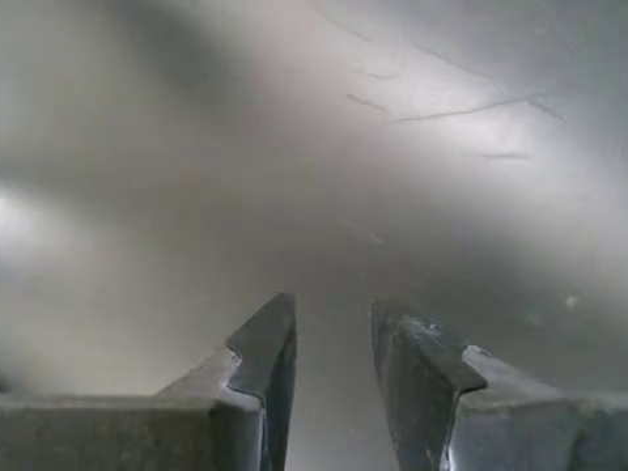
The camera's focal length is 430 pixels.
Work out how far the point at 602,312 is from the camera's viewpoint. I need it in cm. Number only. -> 18.6
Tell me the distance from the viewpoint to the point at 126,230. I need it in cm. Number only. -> 27.0
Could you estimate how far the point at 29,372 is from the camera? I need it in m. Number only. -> 0.297
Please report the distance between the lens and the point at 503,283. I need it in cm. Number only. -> 19.9
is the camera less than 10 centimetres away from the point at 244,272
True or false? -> False.
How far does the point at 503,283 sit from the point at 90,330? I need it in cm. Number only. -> 25.5
